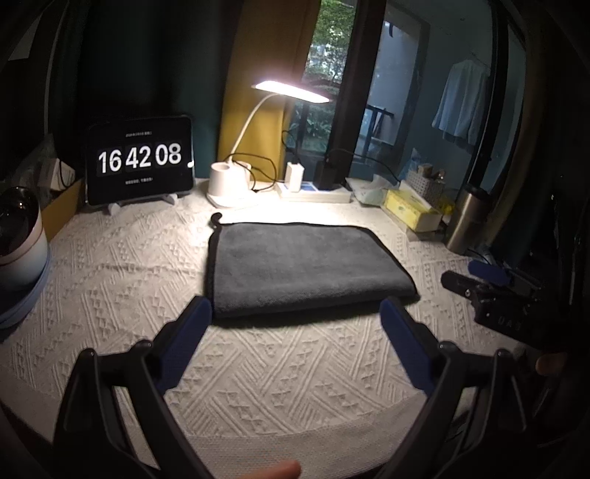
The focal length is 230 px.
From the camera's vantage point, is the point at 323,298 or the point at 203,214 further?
the point at 203,214

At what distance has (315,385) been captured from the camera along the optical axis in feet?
0.61

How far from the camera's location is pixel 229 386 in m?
0.17

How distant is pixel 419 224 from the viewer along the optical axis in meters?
0.45

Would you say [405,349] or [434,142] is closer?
[405,349]

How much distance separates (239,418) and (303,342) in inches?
4.35

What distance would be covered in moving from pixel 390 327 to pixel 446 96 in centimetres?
226.2

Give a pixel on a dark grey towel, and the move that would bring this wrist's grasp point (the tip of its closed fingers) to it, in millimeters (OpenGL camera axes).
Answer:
(302, 269), offset (13, -9, -185)

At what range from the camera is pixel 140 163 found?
373 millimetres

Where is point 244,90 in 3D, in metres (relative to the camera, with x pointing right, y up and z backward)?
(-0.105, 0.311, -0.395)

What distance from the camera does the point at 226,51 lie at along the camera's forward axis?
13.48 inches

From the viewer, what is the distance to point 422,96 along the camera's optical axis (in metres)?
1.76

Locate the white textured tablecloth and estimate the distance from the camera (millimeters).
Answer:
(280, 372), 194 millimeters

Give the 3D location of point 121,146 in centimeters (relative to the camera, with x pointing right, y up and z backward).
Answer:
(-36.0, 19.2, -33.9)

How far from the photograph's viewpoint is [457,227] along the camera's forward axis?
433 mm

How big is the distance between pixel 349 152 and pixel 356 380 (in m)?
0.64

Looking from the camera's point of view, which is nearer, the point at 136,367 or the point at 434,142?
the point at 136,367

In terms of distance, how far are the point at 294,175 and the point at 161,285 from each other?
360 millimetres

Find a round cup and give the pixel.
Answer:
[18,236]

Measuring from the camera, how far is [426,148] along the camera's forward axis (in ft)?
6.36
